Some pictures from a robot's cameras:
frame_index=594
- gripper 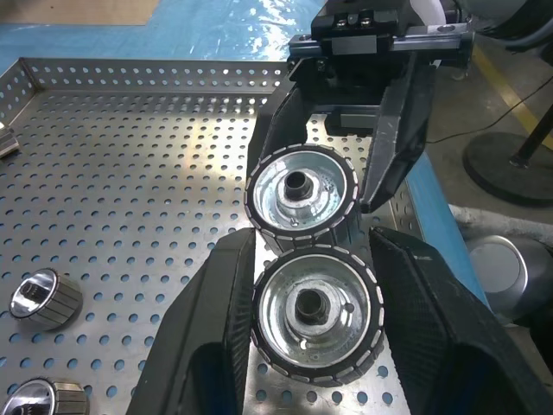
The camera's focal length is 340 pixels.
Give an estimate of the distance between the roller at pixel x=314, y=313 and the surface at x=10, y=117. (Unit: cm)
42.0 cm

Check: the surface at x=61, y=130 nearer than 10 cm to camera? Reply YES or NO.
NO

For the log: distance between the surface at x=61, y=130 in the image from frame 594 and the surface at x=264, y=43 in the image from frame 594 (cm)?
27.9 cm

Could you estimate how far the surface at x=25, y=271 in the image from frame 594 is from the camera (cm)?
24.8 cm

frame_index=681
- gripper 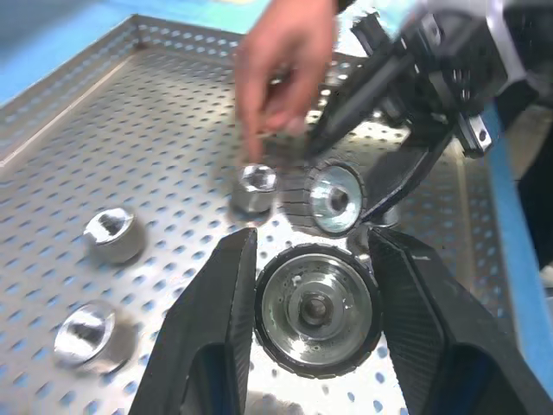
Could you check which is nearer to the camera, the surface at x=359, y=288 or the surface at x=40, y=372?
the surface at x=359, y=288

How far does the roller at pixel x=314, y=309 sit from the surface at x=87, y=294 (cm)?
18.7 cm

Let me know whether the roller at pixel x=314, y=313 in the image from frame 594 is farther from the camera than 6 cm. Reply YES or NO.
YES

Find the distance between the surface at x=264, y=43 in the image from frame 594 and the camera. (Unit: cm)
46.4 cm

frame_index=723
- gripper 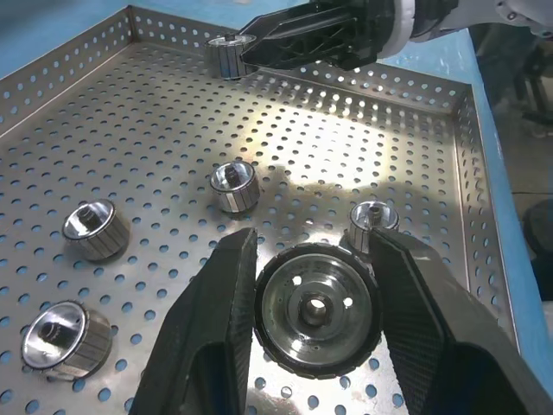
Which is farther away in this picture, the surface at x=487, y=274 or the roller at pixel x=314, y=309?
the surface at x=487, y=274

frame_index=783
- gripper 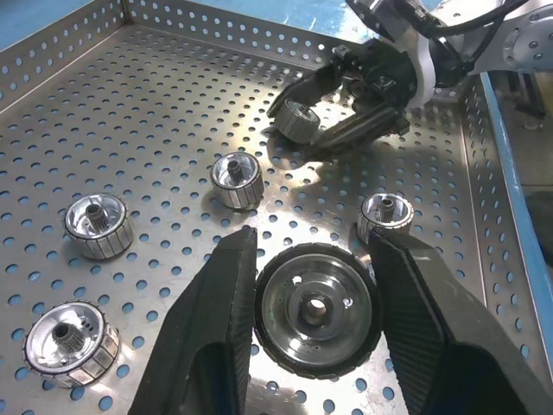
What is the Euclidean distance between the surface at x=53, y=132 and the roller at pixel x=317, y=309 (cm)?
27.7 cm

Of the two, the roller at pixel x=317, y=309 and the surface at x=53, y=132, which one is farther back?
the surface at x=53, y=132

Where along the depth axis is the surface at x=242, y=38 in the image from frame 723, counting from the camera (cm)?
22.0 cm

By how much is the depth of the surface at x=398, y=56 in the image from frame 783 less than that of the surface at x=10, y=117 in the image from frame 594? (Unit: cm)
11.5 cm

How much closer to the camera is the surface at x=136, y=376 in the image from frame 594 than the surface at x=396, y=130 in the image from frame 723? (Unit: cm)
13.2 cm

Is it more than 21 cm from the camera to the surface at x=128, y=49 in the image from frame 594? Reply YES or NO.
YES

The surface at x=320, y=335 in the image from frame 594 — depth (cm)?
8.9 cm

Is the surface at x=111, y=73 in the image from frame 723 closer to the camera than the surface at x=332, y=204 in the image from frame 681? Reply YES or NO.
NO

